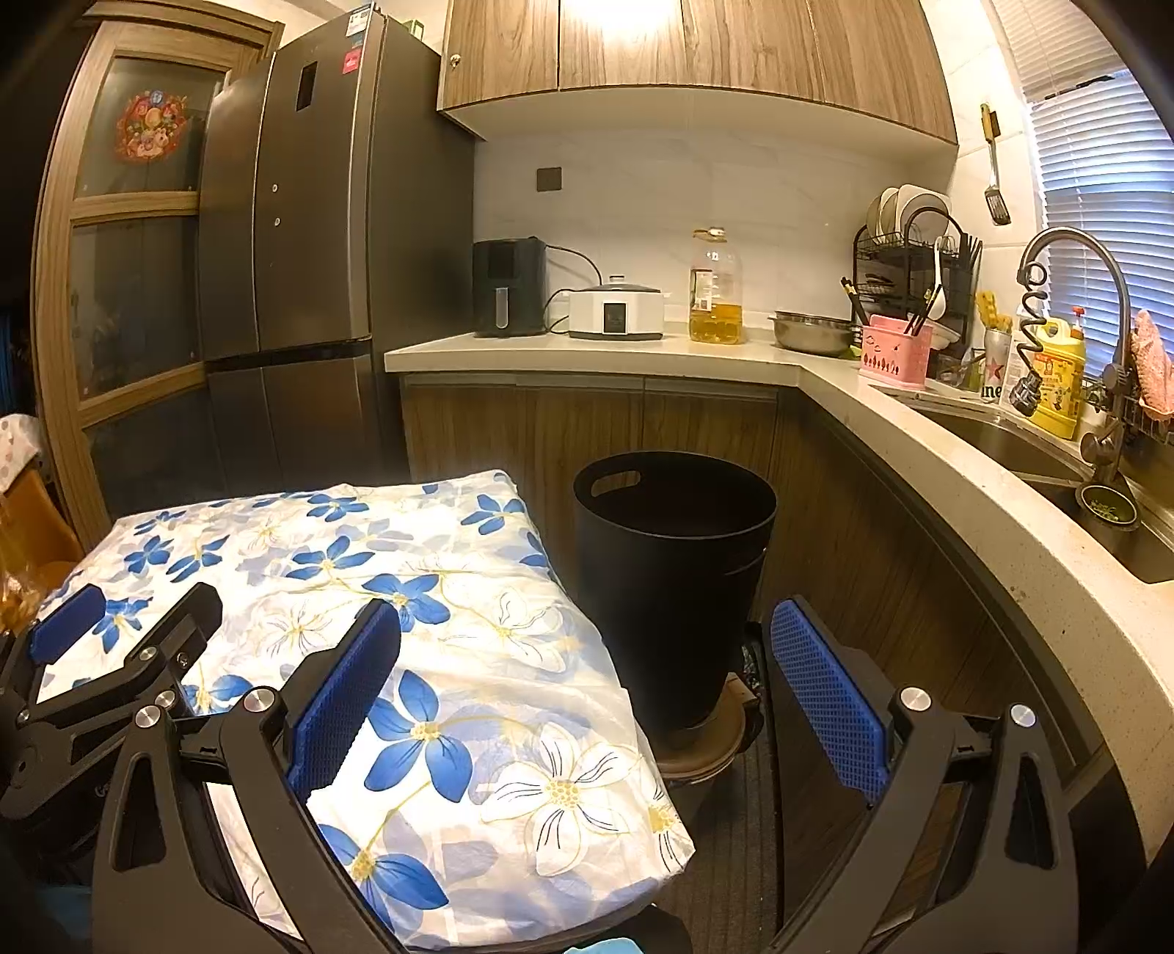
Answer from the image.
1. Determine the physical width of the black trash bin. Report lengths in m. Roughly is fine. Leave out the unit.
0.18
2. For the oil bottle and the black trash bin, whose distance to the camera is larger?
oil bottle
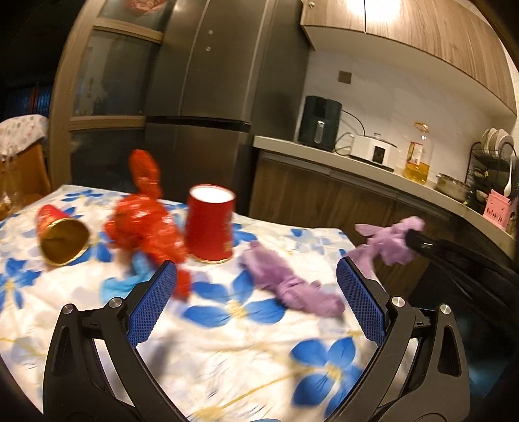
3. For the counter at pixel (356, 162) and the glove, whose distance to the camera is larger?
counter
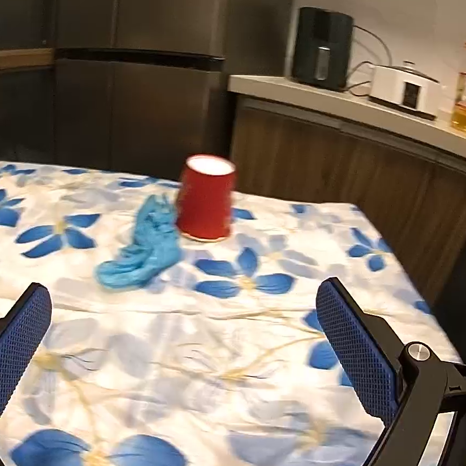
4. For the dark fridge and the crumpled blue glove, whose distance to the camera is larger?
dark fridge
